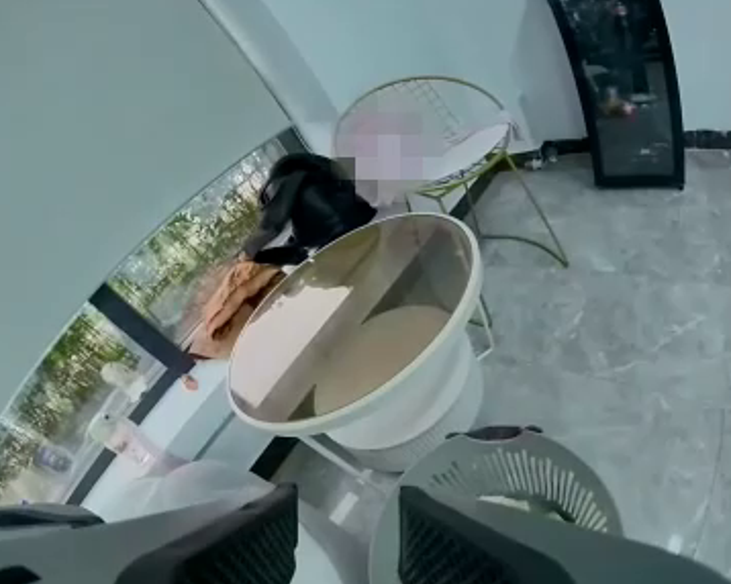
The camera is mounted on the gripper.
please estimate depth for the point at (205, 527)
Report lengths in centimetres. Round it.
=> About 6 cm
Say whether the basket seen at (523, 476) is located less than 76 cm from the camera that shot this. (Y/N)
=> Y
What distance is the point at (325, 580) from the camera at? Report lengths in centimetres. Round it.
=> About 33 cm
